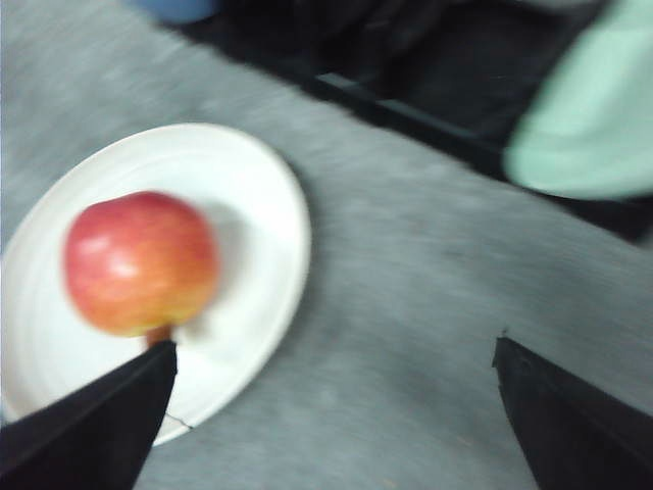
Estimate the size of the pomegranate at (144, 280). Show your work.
Physical size ≈ 6.8 cm
Edges: (122, 197), (157, 327)
Size in pixels = √((157 - 122)² + (327 - 197)²) = 135 px
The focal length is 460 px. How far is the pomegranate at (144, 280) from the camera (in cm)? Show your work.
Depth = focal length × physical size / size in pixels = 460 × 6.8 / 135 = 23.2 cm
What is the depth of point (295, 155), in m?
0.309
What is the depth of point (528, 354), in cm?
10.9
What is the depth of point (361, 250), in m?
0.270
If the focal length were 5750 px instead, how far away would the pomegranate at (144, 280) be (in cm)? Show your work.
Depth = focal length × physical size / size in pixels = 5750 × 6.8 / 135 = 289.6 cm
